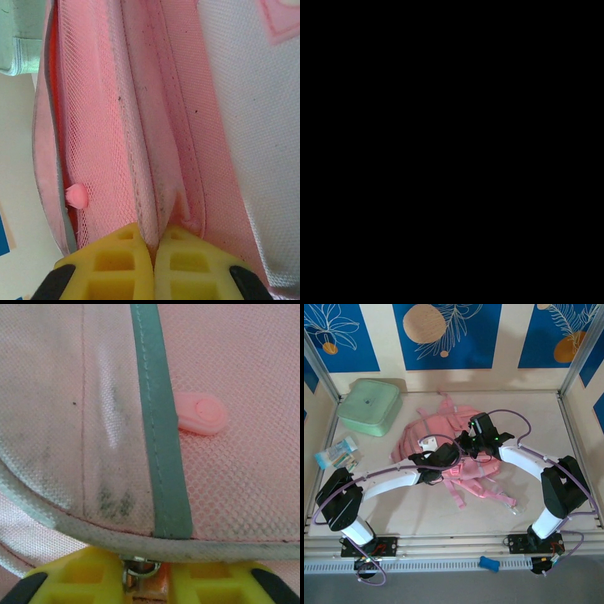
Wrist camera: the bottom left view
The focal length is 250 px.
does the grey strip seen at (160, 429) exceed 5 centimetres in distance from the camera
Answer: yes
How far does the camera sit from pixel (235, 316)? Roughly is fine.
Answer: 10 centimetres
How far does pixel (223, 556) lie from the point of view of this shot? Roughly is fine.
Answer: 6 centimetres
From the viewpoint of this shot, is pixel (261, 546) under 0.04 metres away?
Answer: no
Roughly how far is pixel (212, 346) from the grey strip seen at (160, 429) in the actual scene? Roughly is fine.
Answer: 4 centimetres
